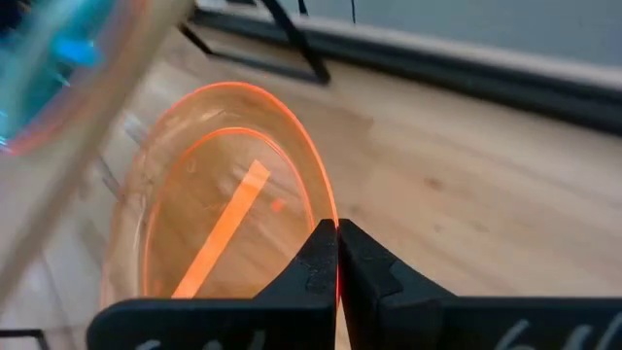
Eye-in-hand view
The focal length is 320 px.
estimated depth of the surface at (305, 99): 12 in.
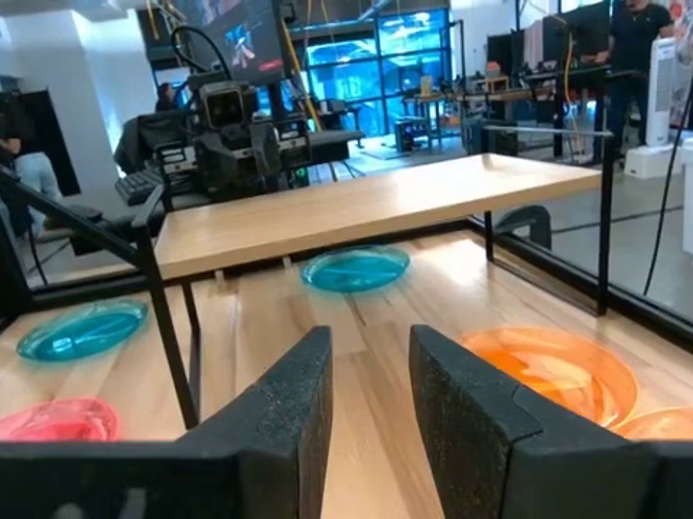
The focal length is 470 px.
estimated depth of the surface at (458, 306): 21 in.
